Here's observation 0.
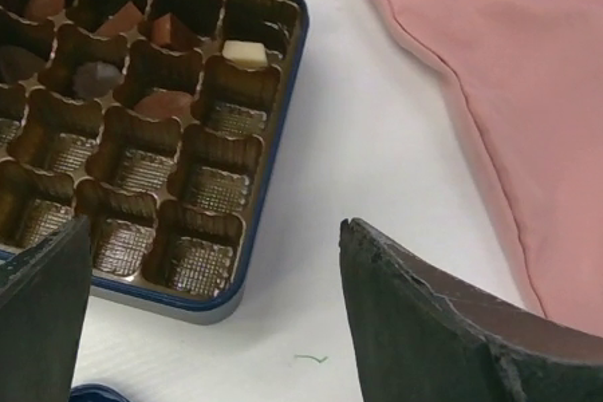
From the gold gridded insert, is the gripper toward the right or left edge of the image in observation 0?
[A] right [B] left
[A]
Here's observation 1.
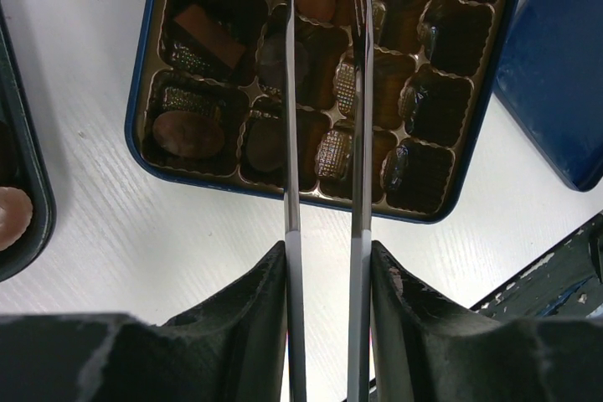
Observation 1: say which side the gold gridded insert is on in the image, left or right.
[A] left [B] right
[B]
